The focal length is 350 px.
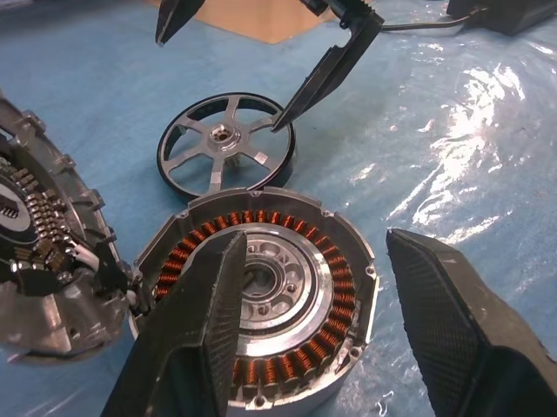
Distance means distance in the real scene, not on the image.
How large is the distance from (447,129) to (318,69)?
14.3 centimetres

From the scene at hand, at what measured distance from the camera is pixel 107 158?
226 mm

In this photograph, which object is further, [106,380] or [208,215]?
[208,215]

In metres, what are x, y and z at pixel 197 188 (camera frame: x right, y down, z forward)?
(-0.051, -0.013, 0.210)

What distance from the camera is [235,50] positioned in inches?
13.56

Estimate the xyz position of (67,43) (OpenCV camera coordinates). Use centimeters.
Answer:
(-22.0, -17.3, 35.0)

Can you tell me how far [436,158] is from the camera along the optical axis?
24.1 cm

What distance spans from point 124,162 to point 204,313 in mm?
188

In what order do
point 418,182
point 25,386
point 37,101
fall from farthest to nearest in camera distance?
point 37,101
point 418,182
point 25,386

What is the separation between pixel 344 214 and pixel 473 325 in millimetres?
140

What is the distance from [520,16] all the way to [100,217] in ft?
1.653

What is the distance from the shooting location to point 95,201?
0.133 m

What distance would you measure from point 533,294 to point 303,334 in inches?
4.88

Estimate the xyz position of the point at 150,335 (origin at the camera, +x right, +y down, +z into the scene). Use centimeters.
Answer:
(-2.4, 2.4, 6.4)

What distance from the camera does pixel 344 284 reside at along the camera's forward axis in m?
0.136

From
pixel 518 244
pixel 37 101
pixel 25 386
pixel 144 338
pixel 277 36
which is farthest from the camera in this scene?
pixel 277 36

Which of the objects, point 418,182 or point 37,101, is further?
point 37,101

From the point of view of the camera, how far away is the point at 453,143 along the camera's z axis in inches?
10.03

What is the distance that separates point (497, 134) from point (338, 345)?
235 millimetres

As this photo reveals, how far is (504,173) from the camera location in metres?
0.230

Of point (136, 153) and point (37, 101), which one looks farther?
point (37, 101)

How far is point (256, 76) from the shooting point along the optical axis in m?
0.307

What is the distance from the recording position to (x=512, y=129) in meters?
0.268
